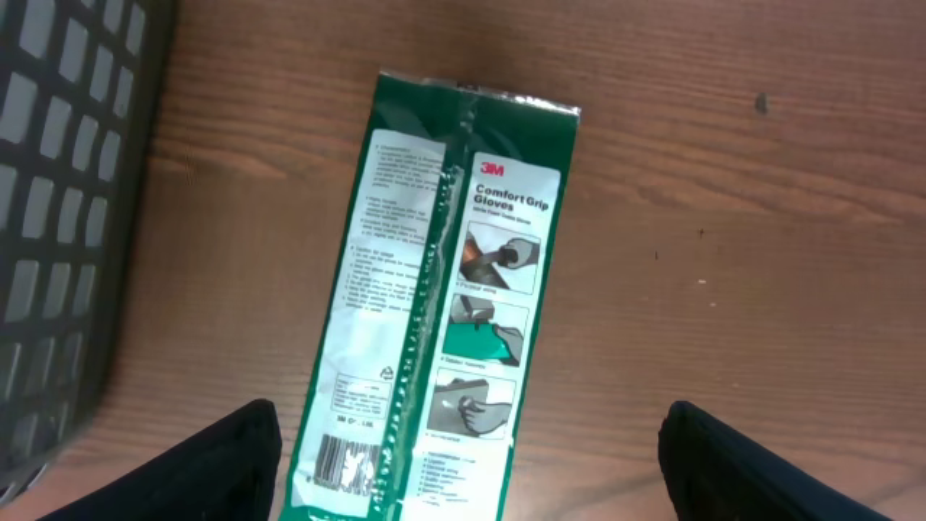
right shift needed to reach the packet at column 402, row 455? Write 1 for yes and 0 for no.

0

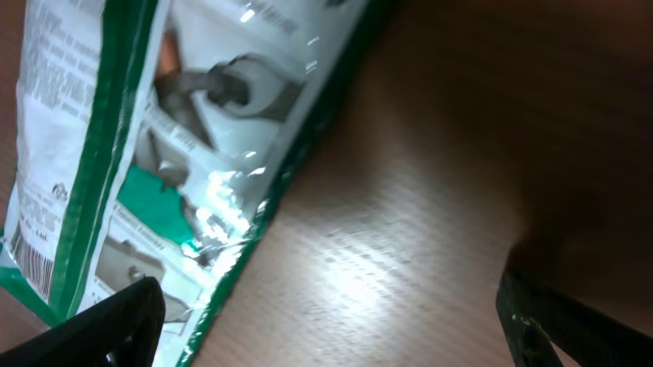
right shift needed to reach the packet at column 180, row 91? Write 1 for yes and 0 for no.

0

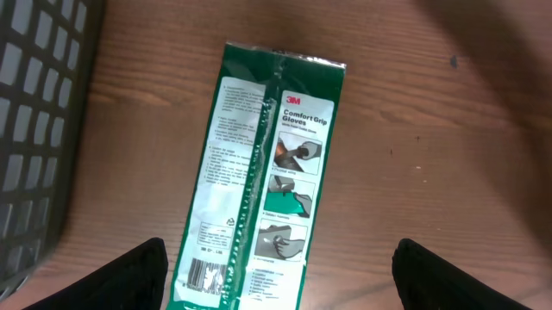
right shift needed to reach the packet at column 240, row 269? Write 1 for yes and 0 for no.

0

